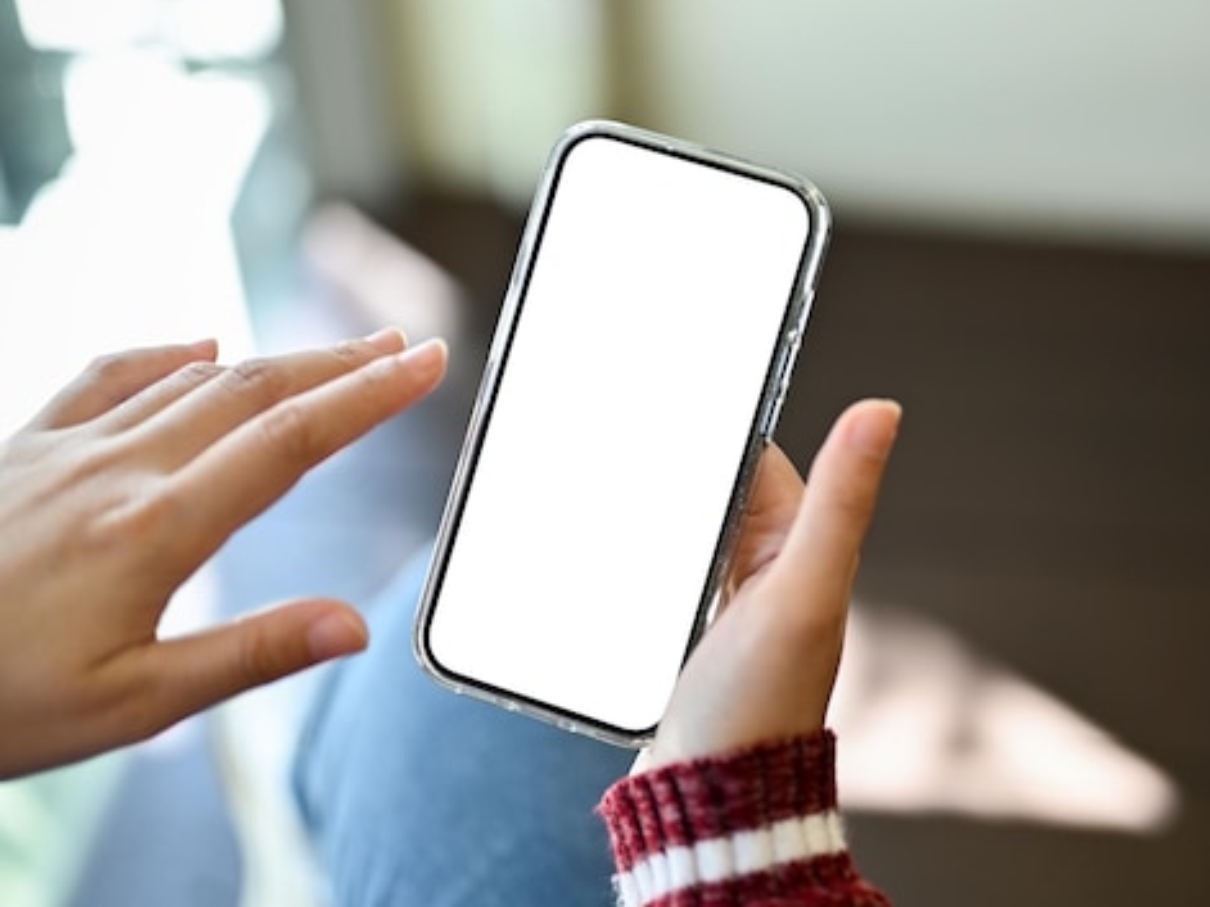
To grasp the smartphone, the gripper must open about 70 millimetres.
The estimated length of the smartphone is 143 millimetres.
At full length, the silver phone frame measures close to 142 millimetres.
